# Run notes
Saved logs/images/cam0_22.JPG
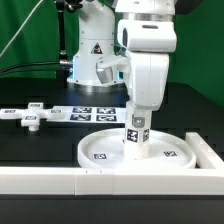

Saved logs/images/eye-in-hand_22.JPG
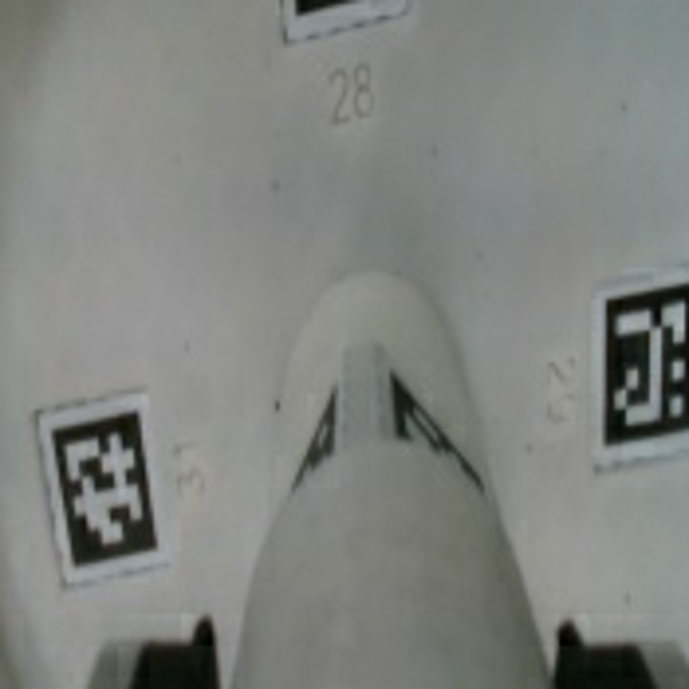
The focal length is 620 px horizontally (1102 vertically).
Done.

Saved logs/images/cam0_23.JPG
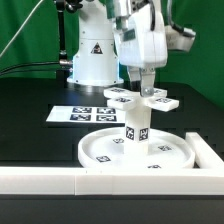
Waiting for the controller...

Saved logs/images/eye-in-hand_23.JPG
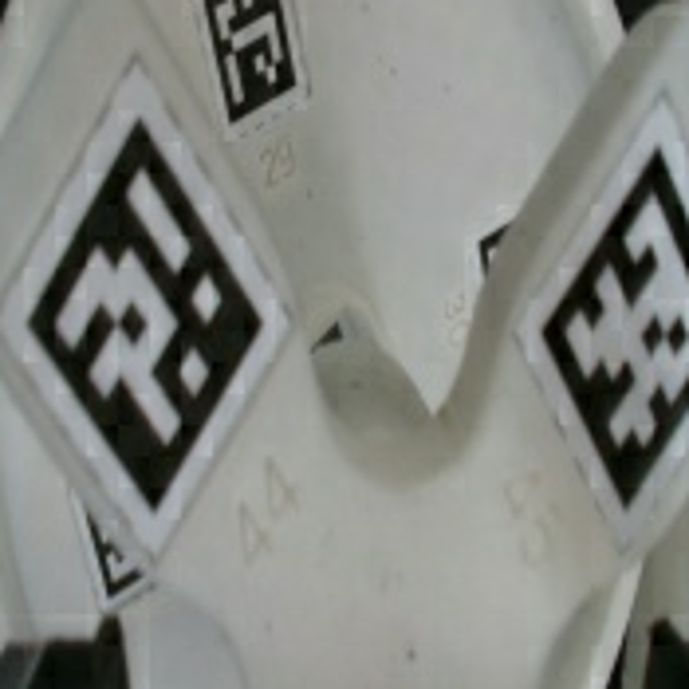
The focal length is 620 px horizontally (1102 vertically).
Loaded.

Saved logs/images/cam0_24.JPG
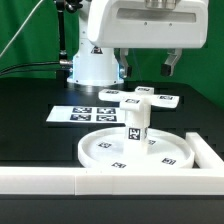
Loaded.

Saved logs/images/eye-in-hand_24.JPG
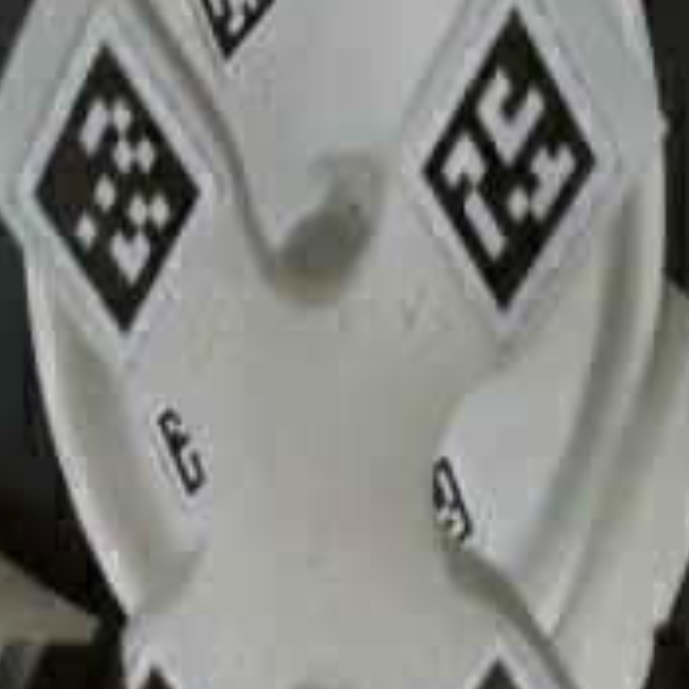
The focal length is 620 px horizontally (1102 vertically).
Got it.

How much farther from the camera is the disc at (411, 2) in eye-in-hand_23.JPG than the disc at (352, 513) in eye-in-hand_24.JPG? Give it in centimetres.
6.9

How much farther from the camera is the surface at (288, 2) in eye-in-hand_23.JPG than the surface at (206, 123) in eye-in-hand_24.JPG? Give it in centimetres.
7.4

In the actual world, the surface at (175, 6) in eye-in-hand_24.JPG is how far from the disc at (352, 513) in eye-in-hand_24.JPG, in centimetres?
13.0

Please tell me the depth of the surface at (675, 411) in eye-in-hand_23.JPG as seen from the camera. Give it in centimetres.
8.5

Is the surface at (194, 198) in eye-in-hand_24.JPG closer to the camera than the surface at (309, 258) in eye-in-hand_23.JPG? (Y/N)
Y

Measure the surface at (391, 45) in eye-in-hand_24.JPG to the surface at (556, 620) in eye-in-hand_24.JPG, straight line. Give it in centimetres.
12.4

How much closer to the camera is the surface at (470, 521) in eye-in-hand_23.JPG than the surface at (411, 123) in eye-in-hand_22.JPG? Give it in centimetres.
4.7

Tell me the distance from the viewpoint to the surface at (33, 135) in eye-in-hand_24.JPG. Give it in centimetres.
10.1

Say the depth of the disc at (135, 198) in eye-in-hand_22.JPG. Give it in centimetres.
13.3

